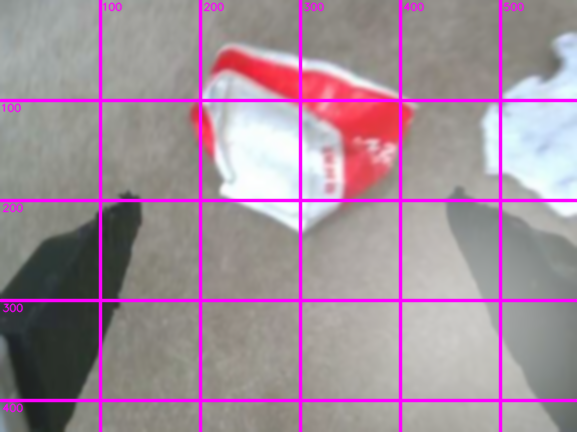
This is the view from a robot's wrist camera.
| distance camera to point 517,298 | 9.6 centimeters |
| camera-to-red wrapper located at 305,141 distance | 25.5 centimeters |
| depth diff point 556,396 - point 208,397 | -15.7 centimeters |
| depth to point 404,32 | 31.3 centimeters |
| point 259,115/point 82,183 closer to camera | point 259,115 |
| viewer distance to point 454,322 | 24.2 centimeters |
